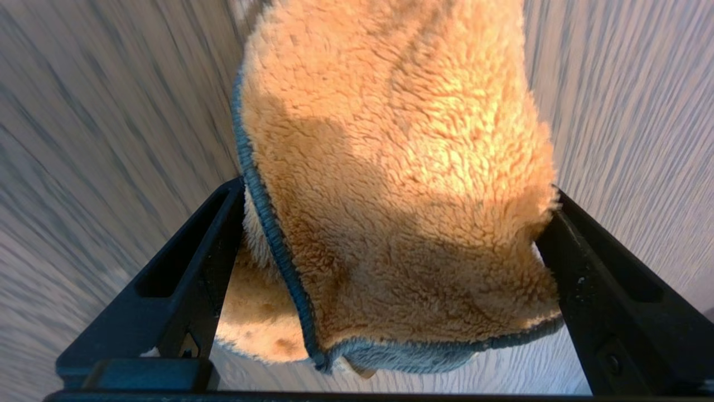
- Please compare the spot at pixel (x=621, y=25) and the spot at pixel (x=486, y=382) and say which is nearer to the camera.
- It's the spot at pixel (x=621, y=25).
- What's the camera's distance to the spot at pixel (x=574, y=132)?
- Depth: 13.6 centimetres.
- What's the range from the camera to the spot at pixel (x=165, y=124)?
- About 9.8 centimetres.
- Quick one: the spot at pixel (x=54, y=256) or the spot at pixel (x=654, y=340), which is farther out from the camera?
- The spot at pixel (x=54, y=256) is more distant.
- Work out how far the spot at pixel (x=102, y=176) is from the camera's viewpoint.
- About 10.4 centimetres.
